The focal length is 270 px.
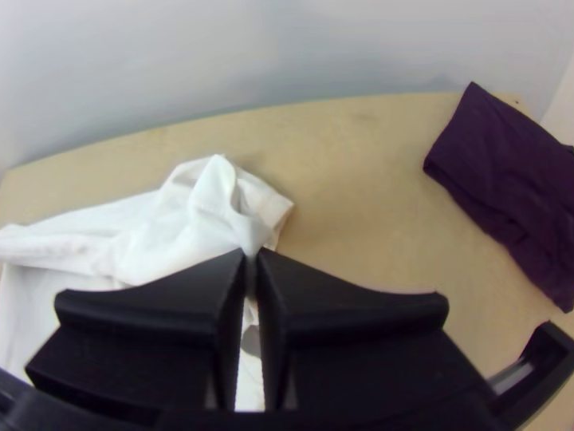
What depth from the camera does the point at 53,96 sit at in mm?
325

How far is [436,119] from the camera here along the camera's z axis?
31.0 centimetres

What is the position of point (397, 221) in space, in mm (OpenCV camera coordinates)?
(115, 8, 268)

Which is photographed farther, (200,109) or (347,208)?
(200,109)

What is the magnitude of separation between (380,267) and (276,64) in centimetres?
30.2

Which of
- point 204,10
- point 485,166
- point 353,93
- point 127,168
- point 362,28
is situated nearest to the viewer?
point 485,166

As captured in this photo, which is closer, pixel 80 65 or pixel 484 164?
pixel 484 164

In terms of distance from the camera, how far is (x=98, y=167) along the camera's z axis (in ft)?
1.22

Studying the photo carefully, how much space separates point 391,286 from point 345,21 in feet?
1.08

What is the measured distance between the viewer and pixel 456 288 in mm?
228

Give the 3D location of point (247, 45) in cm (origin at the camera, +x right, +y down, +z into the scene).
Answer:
(-4.9, -23.1, 32.0)

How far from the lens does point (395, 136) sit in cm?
31.0

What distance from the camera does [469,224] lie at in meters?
0.25

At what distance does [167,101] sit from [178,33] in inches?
5.04

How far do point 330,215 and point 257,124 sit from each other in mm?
162

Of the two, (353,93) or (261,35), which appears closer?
(261,35)

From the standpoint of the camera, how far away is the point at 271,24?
29.4cm

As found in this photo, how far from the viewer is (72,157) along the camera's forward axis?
40.0 cm

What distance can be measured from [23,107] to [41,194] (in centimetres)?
19.0

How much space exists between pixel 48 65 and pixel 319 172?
46.8cm

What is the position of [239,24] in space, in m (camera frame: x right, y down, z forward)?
(-0.056, -0.247, 0.289)

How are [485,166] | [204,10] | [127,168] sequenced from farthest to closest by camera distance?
[127,168]
[204,10]
[485,166]

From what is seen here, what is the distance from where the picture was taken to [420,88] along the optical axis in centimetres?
39.6
